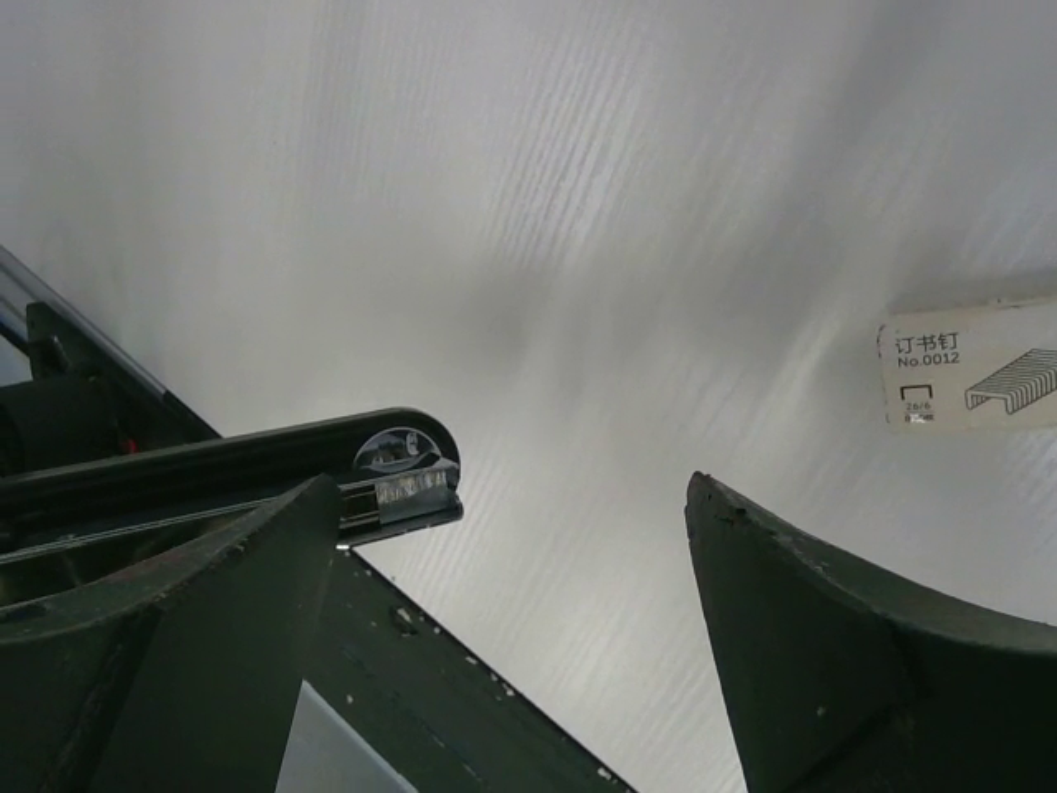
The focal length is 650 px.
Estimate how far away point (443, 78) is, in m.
0.23
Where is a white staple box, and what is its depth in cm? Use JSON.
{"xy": [973, 382], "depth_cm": 15.3}
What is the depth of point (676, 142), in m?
0.19
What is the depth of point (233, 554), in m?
0.09
